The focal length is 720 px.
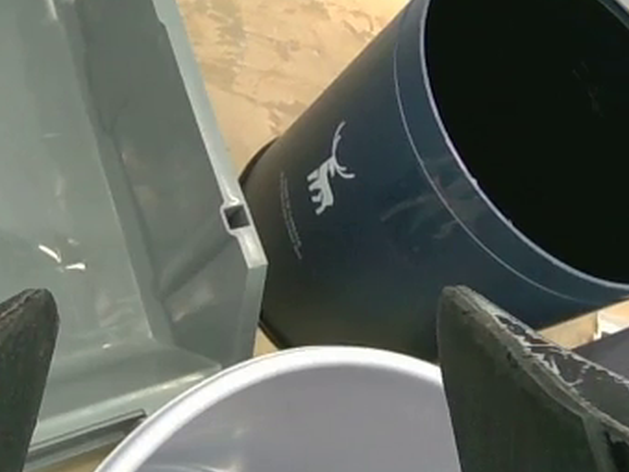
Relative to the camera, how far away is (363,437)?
0.354 meters

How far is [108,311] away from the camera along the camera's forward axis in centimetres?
51.3

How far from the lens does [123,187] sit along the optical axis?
53.3 cm

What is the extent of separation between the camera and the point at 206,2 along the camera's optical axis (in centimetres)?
64.7

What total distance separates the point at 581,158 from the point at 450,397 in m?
0.441

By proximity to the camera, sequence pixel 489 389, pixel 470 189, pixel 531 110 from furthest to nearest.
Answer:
1. pixel 531 110
2. pixel 470 189
3. pixel 489 389

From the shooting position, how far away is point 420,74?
0.365m

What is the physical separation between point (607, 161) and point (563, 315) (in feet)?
0.540

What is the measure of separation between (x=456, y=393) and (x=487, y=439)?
0.020m

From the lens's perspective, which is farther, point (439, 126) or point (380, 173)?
point (380, 173)

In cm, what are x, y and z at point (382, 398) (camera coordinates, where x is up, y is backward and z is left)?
(-6.8, -31.2, -2.8)

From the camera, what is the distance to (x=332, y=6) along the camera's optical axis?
2.357 ft

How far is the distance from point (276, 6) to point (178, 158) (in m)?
0.310

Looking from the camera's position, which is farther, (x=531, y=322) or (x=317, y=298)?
(x=317, y=298)

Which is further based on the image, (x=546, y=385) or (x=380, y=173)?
(x=380, y=173)

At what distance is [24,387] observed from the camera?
129 millimetres

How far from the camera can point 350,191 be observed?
1.395ft

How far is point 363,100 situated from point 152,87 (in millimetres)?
136

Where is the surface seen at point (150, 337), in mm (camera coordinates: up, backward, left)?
(-73, -522, 119)

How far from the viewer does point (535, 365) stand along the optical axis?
101mm

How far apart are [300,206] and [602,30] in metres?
0.237

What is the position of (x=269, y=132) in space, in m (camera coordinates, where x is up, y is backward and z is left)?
(0.092, -0.630, 0.040)

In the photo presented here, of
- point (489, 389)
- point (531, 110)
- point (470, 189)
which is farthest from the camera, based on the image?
point (531, 110)
